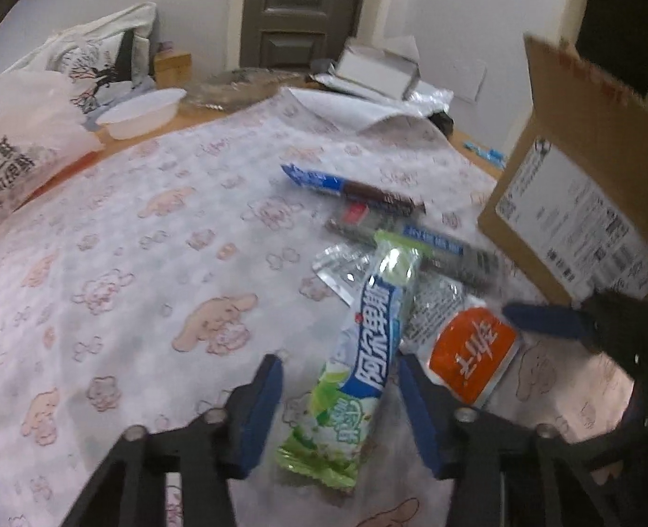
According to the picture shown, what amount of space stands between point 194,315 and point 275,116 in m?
0.308

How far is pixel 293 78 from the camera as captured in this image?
395mm

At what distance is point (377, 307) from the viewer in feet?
0.448

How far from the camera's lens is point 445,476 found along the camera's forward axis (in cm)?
5.8

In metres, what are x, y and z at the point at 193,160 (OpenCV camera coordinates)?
(-0.132, -0.105, 0.256)

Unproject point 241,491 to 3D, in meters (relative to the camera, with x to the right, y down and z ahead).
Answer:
(-0.036, 0.093, 0.088)

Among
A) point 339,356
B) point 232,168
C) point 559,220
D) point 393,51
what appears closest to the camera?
point 339,356

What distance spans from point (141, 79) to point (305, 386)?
150.6 cm

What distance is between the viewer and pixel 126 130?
11.58 inches

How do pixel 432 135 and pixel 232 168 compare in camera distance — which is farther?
pixel 432 135

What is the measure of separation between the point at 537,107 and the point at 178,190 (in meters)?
0.283

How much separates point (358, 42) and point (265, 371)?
1.313ft

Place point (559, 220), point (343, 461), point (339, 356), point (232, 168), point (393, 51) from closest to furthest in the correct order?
point (343, 461) < point (339, 356) < point (559, 220) < point (232, 168) < point (393, 51)

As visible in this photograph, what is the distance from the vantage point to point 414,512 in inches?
3.33

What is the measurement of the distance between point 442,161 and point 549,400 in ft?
0.918

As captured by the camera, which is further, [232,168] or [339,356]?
[232,168]

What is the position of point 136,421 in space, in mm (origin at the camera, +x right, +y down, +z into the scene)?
(-90, 71, 99)

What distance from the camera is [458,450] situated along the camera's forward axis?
61 mm

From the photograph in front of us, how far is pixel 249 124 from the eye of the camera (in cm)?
32.7

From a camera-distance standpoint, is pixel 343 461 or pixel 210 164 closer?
pixel 343 461

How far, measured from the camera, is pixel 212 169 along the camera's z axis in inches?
9.68

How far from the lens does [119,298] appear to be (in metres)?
0.144

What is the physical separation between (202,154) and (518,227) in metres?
0.299
